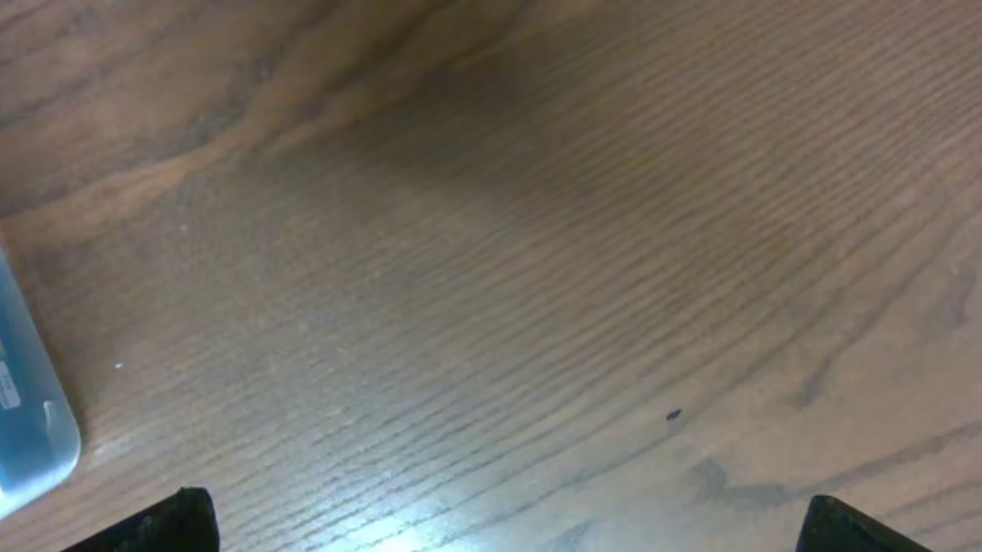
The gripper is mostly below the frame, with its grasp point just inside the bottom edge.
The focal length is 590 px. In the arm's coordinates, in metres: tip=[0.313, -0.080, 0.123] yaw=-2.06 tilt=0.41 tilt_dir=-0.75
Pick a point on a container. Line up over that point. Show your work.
Container: at (6, 436)
Where the gripper would land: (470, 403)
Gap right in the picture ~ -0.150 m
Gap up in the picture ~ -0.004 m
Picture right, in the arm's axes = (cos(yaw), sin(yaw)) = (cos(-2.06), sin(-2.06)) = (-0.470, -0.883)
Picture up, in the arm's axes = (-sin(yaw), cos(yaw)) = (0.883, -0.470)
Move = gap right * picture right + gap up * picture up = -0.150 * (-0.470, -0.883) + (-0.004) * (0.883, -0.470) = (0.067, 0.134) m
New position = tip + move = (0.313, -0.080) + (0.067, 0.134) = (0.380, 0.054) m
Distance to move = sqrt(0.067**2 + 0.134**2) = 0.150 m
Already lined up (within 0.02 m)? 0.150 >= 0.02, so no
